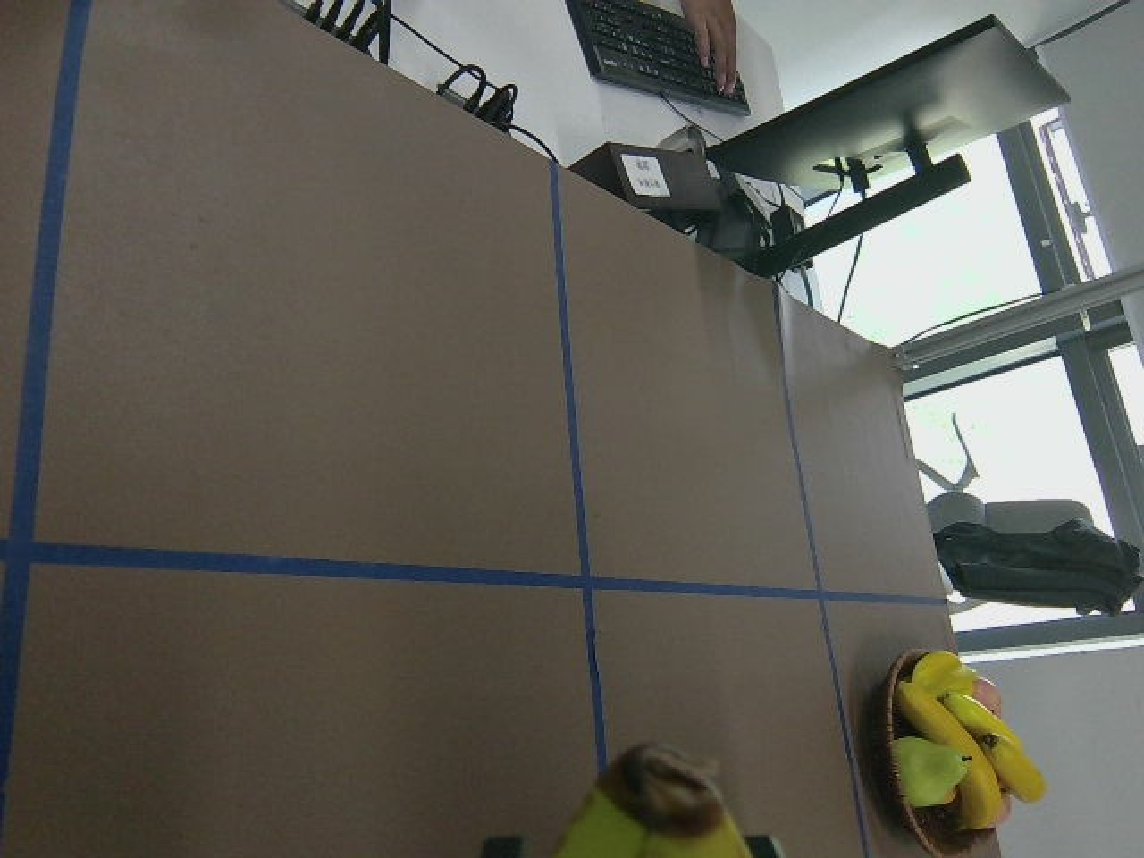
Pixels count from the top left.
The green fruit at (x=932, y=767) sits 35.0 in from the camera.
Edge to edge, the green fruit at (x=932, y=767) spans 2.7 in.
